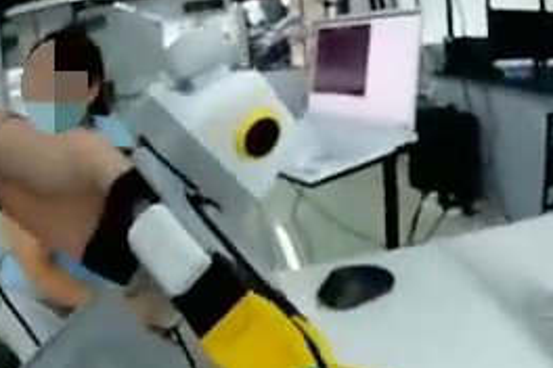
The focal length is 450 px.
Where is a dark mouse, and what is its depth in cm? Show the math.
Position in the image: (348, 287)
Opposite edges: (319, 287), (390, 287)
Size in the image = 390 - 319 = 71 px
True size ≈ 9.1 cm
Depth = focal length × true size / size in the image = 450 × 9.1 / 71 = 57.7 cm
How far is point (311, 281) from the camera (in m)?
0.59
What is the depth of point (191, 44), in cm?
22.0
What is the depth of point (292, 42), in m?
4.94
